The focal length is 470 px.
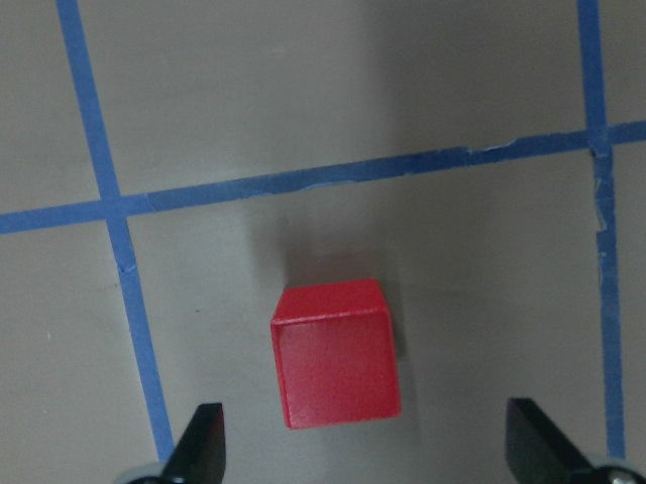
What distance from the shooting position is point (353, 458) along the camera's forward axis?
25.3 centimetres

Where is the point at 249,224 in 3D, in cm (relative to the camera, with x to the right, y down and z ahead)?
(-3.7, -1.0, 23.1)

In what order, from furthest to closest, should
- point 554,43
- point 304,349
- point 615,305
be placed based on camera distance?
point 615,305, point 554,43, point 304,349

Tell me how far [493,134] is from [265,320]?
0.472 feet

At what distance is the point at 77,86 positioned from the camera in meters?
0.220

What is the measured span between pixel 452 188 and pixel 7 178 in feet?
0.711

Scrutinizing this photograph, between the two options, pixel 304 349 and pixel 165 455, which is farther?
pixel 165 455

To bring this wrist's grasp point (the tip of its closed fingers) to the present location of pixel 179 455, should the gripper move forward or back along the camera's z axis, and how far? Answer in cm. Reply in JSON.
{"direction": "back", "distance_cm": 4.4}

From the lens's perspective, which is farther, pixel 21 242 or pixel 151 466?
pixel 151 466

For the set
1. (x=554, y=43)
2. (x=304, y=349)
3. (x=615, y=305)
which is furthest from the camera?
(x=615, y=305)

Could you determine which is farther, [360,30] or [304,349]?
[360,30]

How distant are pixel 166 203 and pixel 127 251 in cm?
3.2

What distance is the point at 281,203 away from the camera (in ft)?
0.751

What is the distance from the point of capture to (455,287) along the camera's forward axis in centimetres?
23.5

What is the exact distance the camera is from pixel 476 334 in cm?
23.9

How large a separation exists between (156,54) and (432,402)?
22.0 cm

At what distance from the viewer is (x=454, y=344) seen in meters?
0.241

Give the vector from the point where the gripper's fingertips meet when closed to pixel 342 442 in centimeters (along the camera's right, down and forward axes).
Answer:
(-0.3, 4.9, 9.2)

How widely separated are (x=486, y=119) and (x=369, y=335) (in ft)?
0.382

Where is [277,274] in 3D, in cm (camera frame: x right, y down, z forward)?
(-2.4, 1.6, 23.6)

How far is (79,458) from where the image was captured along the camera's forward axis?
0.832 feet

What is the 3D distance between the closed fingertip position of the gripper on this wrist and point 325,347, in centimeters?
3.6

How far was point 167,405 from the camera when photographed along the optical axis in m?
0.248

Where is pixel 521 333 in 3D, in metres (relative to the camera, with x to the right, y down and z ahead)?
(0.100, 0.046, 0.239)

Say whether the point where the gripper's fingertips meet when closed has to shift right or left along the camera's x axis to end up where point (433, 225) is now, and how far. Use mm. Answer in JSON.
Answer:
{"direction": "right", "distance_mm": 40}

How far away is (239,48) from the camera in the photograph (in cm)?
21.7

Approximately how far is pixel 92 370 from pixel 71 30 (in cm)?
16.8
